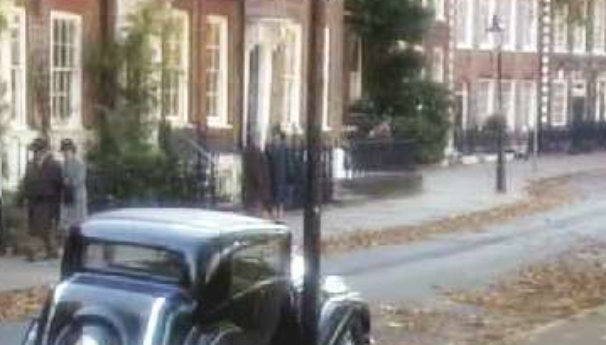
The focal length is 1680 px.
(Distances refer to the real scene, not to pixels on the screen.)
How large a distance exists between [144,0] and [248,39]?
650cm

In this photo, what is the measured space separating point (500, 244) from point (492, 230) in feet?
10.8

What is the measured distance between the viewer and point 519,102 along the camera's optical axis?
68908 mm

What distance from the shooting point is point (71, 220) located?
2691cm

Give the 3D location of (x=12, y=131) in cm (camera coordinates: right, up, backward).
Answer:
(-545, 78, -3147)

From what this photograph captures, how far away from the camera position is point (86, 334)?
1236cm

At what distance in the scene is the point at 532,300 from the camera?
22.3 m

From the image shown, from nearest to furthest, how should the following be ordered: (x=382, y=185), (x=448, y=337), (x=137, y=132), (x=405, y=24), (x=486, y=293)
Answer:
(x=448, y=337), (x=486, y=293), (x=137, y=132), (x=382, y=185), (x=405, y=24)

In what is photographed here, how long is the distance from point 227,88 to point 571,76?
35185 mm

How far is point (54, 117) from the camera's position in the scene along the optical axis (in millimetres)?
33627

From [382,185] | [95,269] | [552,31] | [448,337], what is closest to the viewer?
[95,269]

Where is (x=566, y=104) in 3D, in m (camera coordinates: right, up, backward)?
(11.44, 2.97, -73.27)

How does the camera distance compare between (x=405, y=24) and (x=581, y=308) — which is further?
(x=405, y=24)

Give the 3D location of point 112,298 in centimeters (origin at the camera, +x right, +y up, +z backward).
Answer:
(-142, -94, -1246)

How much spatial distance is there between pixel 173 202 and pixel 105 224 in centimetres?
1931

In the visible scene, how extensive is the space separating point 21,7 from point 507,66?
37750 millimetres

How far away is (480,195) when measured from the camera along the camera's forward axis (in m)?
43.6

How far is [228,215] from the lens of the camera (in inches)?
548

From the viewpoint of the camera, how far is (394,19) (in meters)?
52.2

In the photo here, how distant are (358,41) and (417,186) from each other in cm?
983

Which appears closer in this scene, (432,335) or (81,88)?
(432,335)

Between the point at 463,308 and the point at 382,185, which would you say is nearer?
the point at 463,308

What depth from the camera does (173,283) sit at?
1265 centimetres
